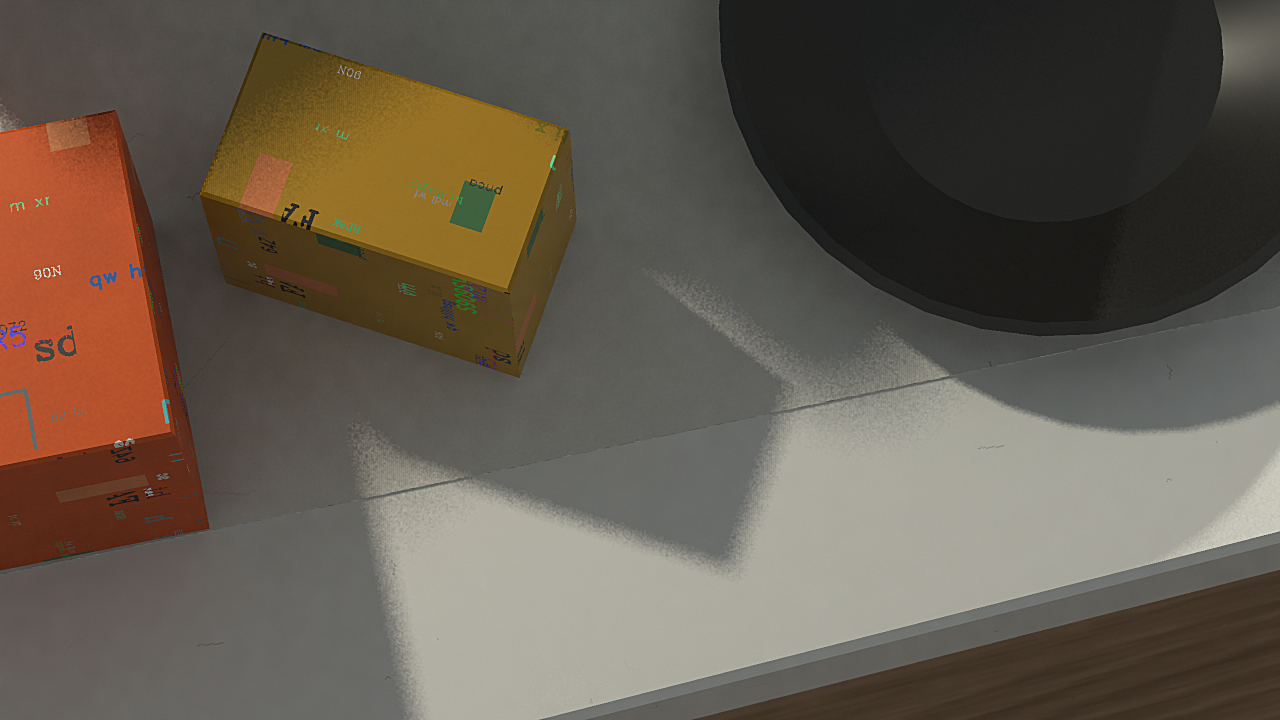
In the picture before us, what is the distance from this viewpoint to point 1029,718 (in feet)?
5.90

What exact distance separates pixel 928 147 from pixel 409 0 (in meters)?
0.12

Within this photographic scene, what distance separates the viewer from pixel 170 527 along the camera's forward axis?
3.363ft

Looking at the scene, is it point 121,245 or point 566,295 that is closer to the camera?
point 121,245

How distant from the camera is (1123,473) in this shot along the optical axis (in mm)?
1035

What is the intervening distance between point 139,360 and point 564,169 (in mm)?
100

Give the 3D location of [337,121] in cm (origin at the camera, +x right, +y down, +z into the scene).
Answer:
(-6.2, -4.9, 99.6)

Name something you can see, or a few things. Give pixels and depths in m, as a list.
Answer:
- box (391,204): 0.991 m

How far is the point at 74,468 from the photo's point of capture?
972 millimetres

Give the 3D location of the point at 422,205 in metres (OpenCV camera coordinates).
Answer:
(-0.044, -0.031, 0.991)

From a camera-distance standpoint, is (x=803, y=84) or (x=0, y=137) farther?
(x=803, y=84)

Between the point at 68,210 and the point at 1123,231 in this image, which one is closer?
the point at 68,210

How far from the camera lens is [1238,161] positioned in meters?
1.04

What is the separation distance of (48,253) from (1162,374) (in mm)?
240

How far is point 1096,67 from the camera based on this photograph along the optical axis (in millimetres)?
1057

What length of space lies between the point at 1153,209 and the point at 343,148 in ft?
0.58

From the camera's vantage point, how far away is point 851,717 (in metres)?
1.80

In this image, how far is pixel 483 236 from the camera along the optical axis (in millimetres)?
988
